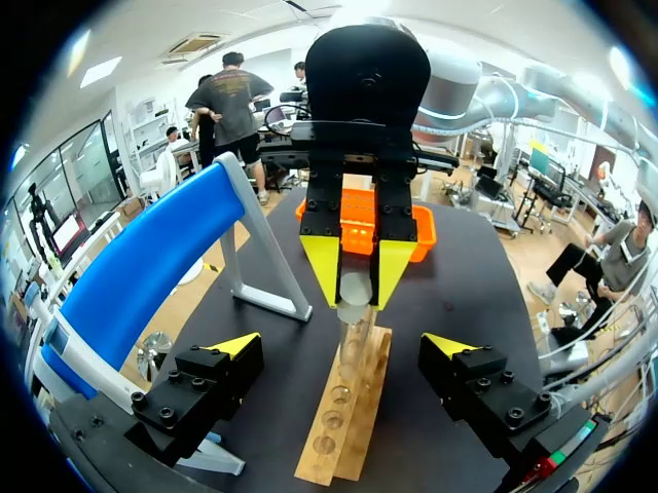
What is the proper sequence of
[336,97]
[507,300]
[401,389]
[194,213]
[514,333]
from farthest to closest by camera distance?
[507,300]
[514,333]
[401,389]
[194,213]
[336,97]

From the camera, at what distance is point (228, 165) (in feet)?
0.666

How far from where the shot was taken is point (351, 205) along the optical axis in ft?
1.790

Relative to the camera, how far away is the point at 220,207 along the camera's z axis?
0.205m

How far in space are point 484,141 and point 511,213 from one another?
248.8 cm

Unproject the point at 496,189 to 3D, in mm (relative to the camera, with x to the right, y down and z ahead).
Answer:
(1560, -673, 1688)

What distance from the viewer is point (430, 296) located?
1.292ft

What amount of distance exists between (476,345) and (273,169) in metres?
2.615

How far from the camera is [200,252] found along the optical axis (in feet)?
0.607

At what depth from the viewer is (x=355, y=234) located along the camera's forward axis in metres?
0.440

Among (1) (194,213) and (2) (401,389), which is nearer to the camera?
(1) (194,213)

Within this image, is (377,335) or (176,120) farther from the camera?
(176,120)

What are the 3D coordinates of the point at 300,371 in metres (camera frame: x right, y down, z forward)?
(-0.058, 0.173, 0.294)

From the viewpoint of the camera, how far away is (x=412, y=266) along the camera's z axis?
45.4 cm

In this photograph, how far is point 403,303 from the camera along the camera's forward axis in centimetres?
38.4

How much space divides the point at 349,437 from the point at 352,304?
21.8 cm

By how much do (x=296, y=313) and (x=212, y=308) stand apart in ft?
0.588

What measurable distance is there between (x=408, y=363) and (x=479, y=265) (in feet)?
1.031

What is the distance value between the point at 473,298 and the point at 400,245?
0.351m

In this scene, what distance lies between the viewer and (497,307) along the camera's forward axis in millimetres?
361

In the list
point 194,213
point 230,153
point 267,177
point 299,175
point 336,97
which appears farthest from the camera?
point 299,175

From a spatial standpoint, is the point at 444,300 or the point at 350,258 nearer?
the point at 444,300

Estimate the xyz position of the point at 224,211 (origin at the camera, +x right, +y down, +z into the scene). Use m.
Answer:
(-0.124, -0.050, 0.211)
